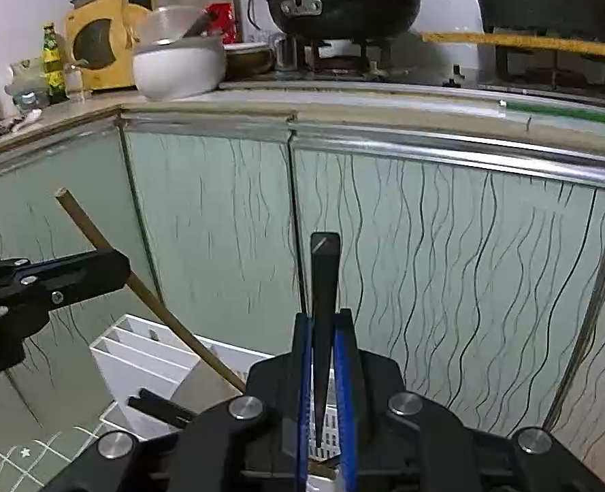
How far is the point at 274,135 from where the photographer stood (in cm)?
60.3

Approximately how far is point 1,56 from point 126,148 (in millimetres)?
654

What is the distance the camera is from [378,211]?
559mm

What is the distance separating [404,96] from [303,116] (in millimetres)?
143

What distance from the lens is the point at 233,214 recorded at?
0.729 metres

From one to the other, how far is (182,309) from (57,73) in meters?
0.842

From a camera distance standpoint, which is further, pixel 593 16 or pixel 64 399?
pixel 64 399

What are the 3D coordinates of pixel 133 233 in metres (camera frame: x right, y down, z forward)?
(-0.396, -0.026, 0.928)

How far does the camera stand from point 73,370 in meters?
0.844

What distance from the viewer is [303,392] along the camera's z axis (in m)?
0.091

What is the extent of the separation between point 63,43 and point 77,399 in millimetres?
1080

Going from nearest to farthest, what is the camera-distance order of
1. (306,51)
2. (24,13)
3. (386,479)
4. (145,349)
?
1. (386,479)
2. (145,349)
3. (306,51)
4. (24,13)

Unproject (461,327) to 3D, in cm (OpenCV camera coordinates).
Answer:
(22.5, 11.8, 56.0)

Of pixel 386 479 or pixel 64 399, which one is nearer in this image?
pixel 386 479

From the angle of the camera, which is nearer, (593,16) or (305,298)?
(593,16)

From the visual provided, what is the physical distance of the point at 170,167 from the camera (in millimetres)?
780

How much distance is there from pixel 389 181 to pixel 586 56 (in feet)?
1.466

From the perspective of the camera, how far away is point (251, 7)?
1169mm

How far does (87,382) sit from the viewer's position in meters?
0.881

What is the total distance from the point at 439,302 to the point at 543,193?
217 mm

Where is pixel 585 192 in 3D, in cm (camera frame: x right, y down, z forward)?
(31.3, -5.6, 38.5)

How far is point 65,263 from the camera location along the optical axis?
15.9 centimetres

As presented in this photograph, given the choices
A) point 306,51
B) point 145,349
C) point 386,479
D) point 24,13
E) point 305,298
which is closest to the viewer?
point 386,479
